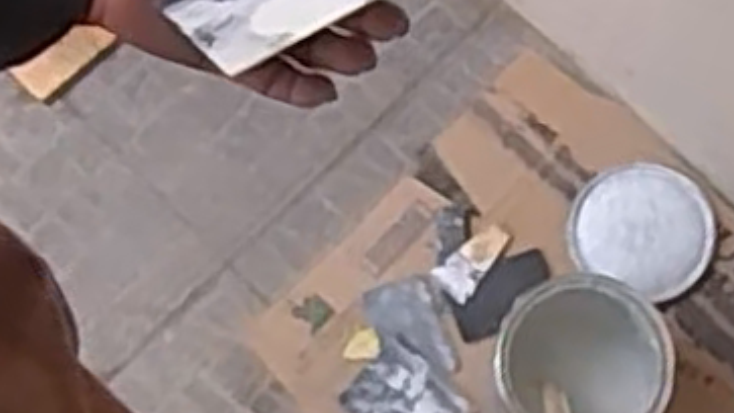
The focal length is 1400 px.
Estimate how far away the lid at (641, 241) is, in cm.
151.3
